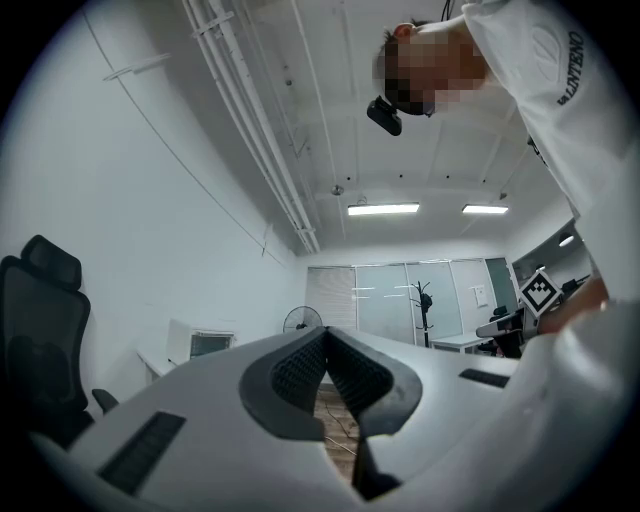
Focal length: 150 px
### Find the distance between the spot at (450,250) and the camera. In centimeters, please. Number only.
291.2

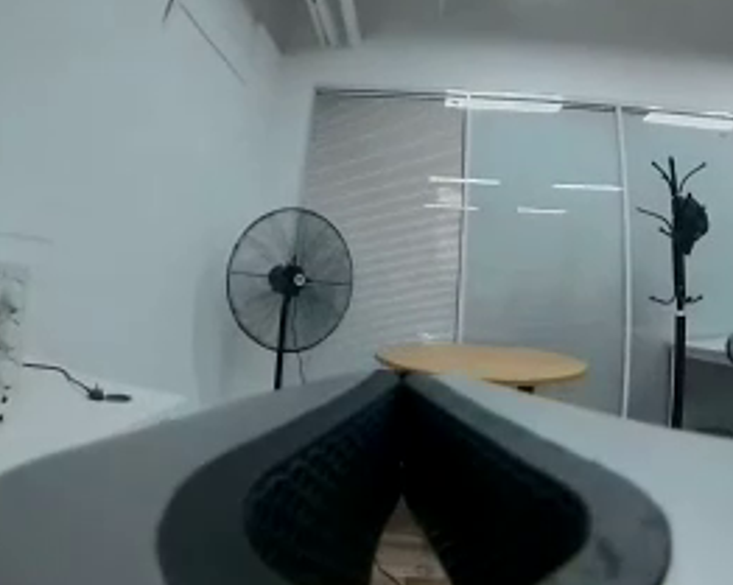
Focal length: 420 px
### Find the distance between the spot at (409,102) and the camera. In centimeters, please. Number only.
257.1

